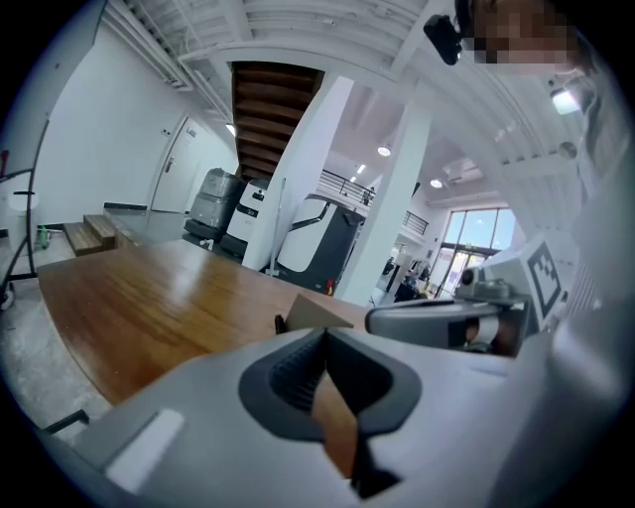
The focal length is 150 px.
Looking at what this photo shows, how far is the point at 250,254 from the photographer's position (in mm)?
1181

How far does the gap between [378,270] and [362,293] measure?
0.203 m

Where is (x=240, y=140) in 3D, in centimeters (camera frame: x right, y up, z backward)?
(-137.9, 199.5, -207.5)

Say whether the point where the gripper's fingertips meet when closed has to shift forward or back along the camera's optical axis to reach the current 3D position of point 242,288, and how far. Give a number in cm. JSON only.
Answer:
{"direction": "forward", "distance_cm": 32.7}

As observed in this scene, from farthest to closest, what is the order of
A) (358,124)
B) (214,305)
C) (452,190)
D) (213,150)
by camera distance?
1. (452,190)
2. (358,124)
3. (213,150)
4. (214,305)

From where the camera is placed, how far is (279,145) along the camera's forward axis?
6.636 feet

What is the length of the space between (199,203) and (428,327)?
262.2cm

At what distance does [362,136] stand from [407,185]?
542.4cm

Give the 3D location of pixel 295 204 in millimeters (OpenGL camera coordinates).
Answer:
(-287, 585, -1719)

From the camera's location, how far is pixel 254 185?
1756 millimetres

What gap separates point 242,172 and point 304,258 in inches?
102.09

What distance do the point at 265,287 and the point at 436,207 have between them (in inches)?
361.86

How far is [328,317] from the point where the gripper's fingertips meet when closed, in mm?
57

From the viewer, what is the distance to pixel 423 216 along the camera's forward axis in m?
6.723

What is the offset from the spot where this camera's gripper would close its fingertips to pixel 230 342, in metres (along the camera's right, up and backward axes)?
(-0.174, -0.114, -0.123)

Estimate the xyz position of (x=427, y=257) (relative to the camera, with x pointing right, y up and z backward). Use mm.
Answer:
(5457, -181, -6633)

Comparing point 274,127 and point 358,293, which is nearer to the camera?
point 358,293

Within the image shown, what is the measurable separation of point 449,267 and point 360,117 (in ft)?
22.691

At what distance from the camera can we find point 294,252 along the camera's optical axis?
1.438m

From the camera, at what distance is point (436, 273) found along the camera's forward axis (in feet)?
20.064

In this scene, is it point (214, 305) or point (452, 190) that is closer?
point (214, 305)

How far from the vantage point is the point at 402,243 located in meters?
7.434

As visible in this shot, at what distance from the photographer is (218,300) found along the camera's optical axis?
0.331m

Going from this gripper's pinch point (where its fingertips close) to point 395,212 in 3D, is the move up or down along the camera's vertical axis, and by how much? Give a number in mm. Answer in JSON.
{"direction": "up", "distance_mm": 347}

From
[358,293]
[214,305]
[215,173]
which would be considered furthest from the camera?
[215,173]

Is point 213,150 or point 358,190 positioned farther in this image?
point 358,190

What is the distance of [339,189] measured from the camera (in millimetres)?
5923
